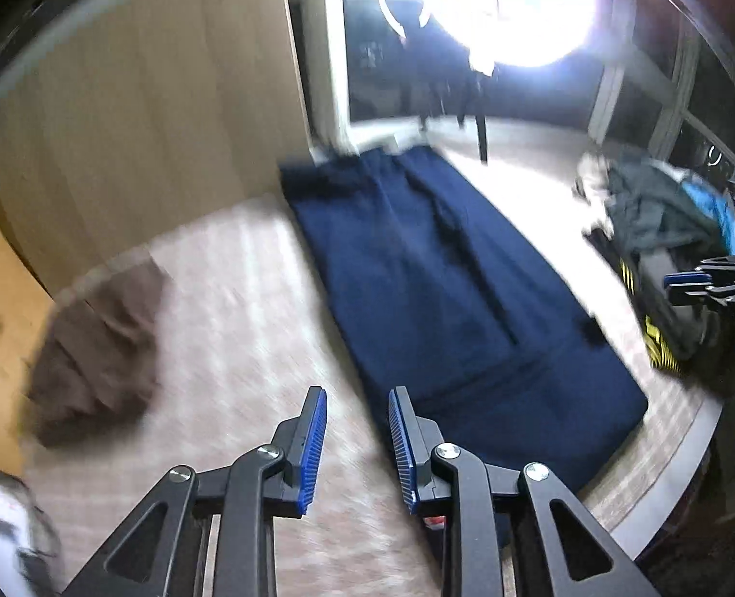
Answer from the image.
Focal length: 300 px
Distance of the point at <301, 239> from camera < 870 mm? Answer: Yes
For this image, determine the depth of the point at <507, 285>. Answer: Depth: 30 cm.
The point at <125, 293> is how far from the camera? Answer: 27 cm from the camera.
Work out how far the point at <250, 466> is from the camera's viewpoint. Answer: The depth is 7 cm.
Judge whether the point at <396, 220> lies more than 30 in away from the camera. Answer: No
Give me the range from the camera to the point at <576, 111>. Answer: Roughly 60 cm.
